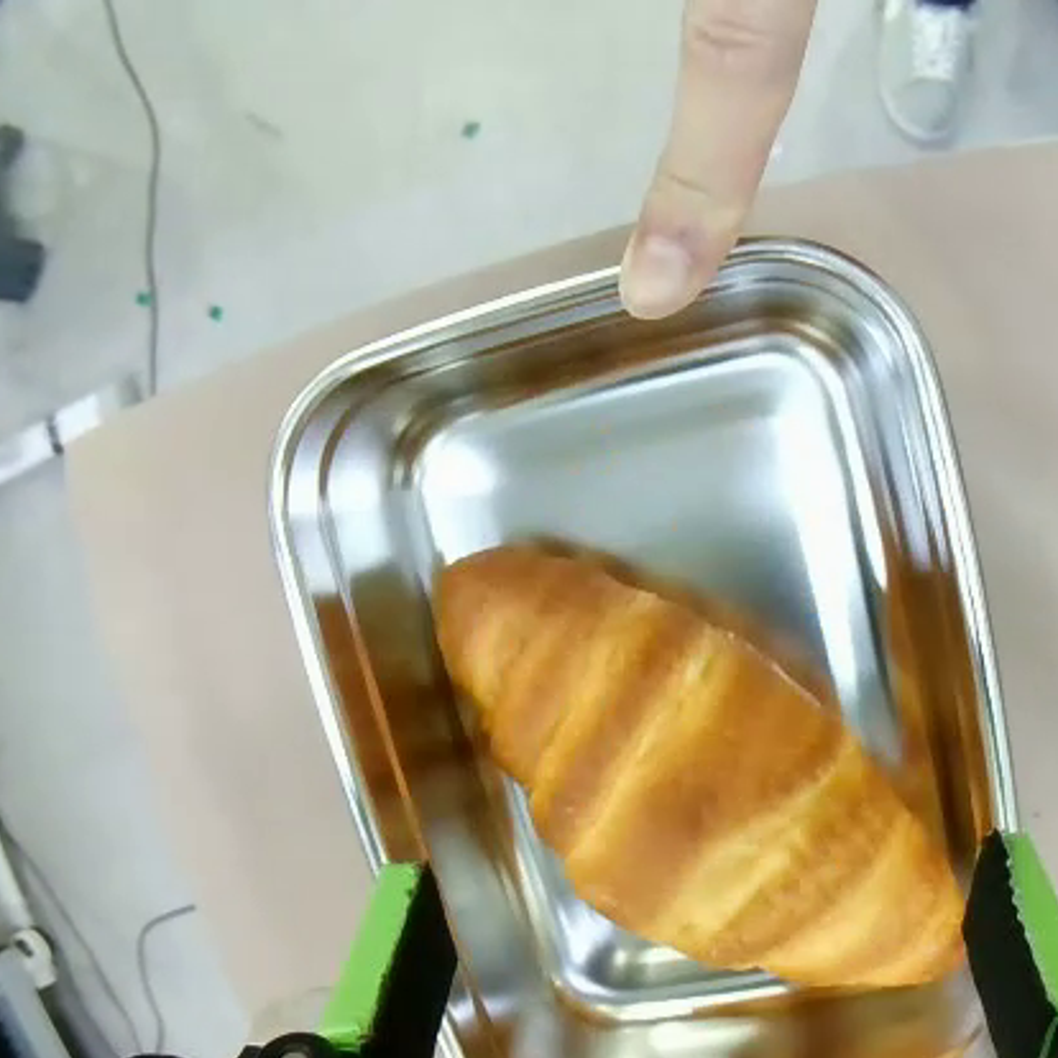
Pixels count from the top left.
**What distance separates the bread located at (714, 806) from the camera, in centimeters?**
17.9cm

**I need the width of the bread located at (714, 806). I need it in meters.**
0.062m

